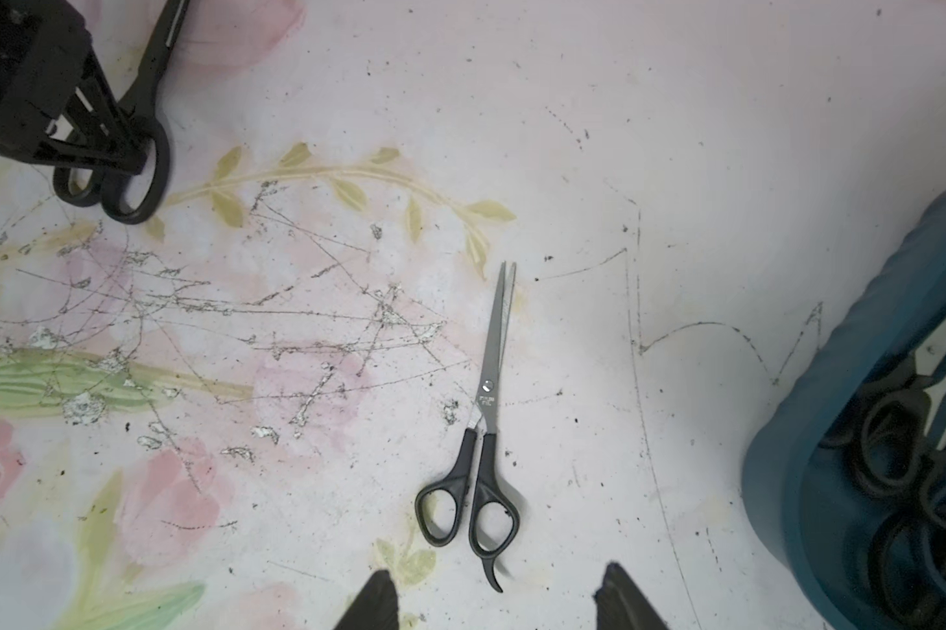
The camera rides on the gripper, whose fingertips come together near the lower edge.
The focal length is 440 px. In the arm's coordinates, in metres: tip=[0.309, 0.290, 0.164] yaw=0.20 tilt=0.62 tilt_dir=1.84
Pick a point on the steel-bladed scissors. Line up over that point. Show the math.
Steel-bladed scissors: at (487, 435)
Spot straight below the gripper: (507, 485)
Error right in the picture ≈ -0.011 m
Error up in the picture ≈ 0.026 m
Picture right, in the arm's axes = (cos(yaw), sin(yaw)) = (cos(0.20), sin(0.20)) = (0.980, 0.199)
Picture up, in the arm's axes = (-sin(yaw), cos(yaw)) = (-0.199, 0.980)
Move = error right × picture right + error up × picture up = -0.011 × (0.980, 0.199) + 0.026 × (-0.199, 0.980) = (-0.016, 0.023) m
Goal = tip + move = (0.309, 0.290) + (-0.016, 0.023) = (0.293, 0.313) m
Distance to move = √((-0.016)² + 0.023²) = 0.028 m
Lined up already (within 0.02 m)? 0.028 ≥ 0.02, so no
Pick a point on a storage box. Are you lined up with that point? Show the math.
Storage box: at (853, 366)
Spot straight below the gripper: (507, 485)
Error right in the picture ≈ 0.139 m
Error up in the picture ≈ 0.056 m
Picture right, in the arm's axes = (cos(yaw), sin(yaw)) = (cos(0.20), sin(0.20)) = (0.980, 0.199)
Picture up, in the arm's axes = (-sin(yaw), cos(yaw)) = (-0.199, 0.980)
Move = error right × picture right + error up × picture up = 0.139 × (0.980, 0.199) + 0.056 × (-0.199, 0.980) = (0.125, 0.083) m
Goal = tip + move = (0.309, 0.290) + (0.125, 0.083) = (0.434, 0.373) m
Distance to move = √(0.125² + 0.083²) = 0.150 m
Lined up (within 0.02 m)? 0.150 ≥ 0.02, so no
